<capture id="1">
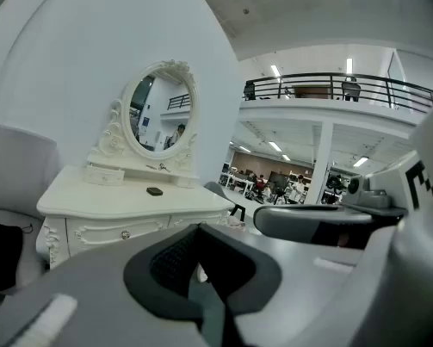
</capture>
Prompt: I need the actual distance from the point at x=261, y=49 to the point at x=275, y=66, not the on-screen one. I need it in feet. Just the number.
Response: 2.8

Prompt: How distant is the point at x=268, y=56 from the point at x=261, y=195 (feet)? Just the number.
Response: 19.4

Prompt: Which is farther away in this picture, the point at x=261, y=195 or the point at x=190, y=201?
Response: point at x=261, y=195

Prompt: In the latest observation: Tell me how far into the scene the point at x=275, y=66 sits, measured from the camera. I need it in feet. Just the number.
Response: 12.5

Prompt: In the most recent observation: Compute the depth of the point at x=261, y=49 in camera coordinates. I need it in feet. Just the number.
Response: 10.9

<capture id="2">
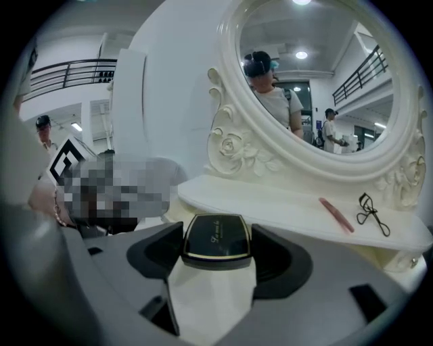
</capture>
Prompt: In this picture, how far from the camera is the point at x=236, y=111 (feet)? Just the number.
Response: 0.7

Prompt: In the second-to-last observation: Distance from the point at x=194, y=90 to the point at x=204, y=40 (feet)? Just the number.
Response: 1.6

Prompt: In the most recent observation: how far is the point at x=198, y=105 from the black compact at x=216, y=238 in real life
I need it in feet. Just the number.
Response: 1.3

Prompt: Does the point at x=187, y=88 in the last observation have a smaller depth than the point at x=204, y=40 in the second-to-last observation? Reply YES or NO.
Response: YES

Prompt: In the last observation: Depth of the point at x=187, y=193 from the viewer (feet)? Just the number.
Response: 0.8

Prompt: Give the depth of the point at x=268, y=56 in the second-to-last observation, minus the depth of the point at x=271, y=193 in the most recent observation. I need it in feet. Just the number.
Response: 11.2

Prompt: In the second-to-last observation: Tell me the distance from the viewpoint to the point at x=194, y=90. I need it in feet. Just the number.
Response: 2.7

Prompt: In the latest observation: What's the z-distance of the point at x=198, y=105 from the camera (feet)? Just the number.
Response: 1.1

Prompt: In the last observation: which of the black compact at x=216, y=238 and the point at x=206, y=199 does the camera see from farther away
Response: point at x=206, y=199

